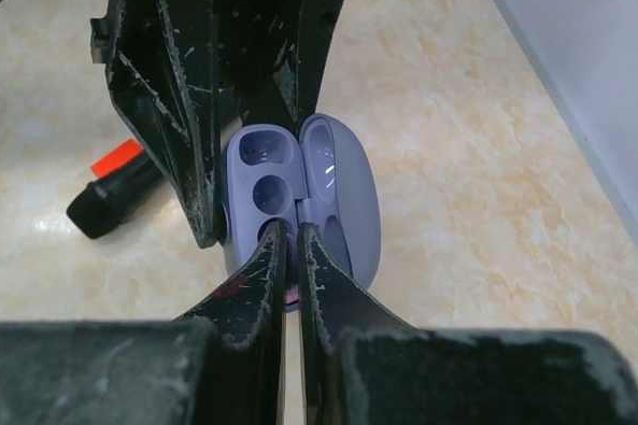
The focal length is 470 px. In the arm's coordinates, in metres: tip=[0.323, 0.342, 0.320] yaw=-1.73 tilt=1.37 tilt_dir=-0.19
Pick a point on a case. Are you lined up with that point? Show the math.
Case: at (266, 167)
Where the gripper would land if it went straight down: (249, 355)
Offset right in the image ~ -0.011 m (measured parallel to the ground, though from here the point appears right of the landing spot)
Offset up in the image ~ 0.020 m
Image right, in the arm's axes = (cos(yaw), sin(yaw)) = (cos(-1.73), sin(-1.73)) = (-0.159, -0.987)
Image up, in the arm's axes = (-sin(yaw), cos(yaw)) = (0.987, -0.159)
Move = offset right * image right + offset up * image up = -0.011 * (-0.159, -0.987) + 0.020 * (0.987, -0.159) = (0.021, 0.008) m
New position = tip + move = (0.323, 0.342) + (0.021, 0.008) = (0.344, 0.350) m
Distance to move = sqrt(0.021**2 + 0.008**2) = 0.022 m
Lined up (within 0.02 m)? 0.022 >= 0.02, so no
